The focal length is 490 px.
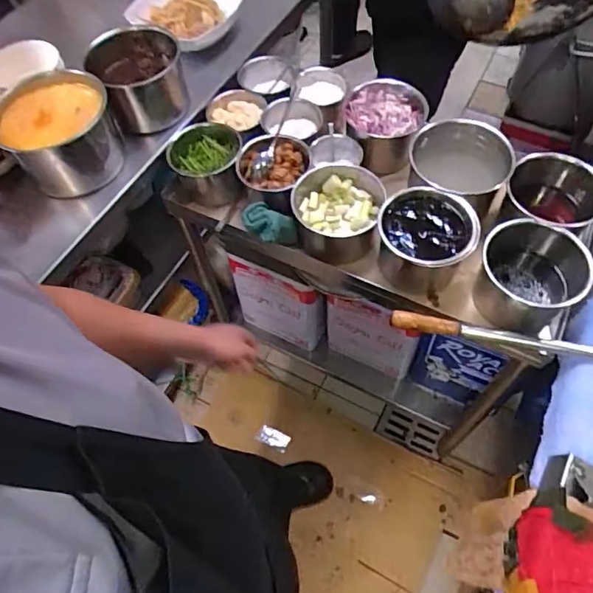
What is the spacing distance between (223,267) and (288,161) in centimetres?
53.2

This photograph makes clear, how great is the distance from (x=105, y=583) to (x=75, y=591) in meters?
0.014

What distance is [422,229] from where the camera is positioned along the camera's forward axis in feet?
2.610

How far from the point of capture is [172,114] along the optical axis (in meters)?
1.008

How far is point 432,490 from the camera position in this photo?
53.53 inches

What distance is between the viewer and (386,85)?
956mm

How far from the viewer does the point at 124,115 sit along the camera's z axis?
921 millimetres

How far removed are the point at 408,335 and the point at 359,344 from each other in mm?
180

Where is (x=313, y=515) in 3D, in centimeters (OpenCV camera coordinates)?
(4.5, 59.4, 133.8)

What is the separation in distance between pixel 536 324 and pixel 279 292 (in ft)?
1.864

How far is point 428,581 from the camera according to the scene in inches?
49.23

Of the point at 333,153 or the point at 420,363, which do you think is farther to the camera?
the point at 420,363

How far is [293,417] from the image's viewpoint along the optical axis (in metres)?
1.519

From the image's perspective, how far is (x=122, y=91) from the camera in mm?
873

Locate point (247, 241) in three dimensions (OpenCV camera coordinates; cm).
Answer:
(-9.1, -10.2, 91.6)

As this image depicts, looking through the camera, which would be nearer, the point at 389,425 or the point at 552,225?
the point at 552,225

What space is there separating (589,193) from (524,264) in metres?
0.152

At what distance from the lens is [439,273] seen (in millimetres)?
833

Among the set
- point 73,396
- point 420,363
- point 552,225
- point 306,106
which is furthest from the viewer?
point 420,363

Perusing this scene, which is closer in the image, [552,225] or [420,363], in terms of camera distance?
[552,225]

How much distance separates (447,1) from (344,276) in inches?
25.67

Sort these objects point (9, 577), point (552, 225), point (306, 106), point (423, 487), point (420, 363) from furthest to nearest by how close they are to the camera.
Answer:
point (423, 487)
point (420, 363)
point (306, 106)
point (552, 225)
point (9, 577)

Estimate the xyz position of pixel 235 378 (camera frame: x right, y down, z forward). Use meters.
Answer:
(-0.192, 0.259, 1.560)
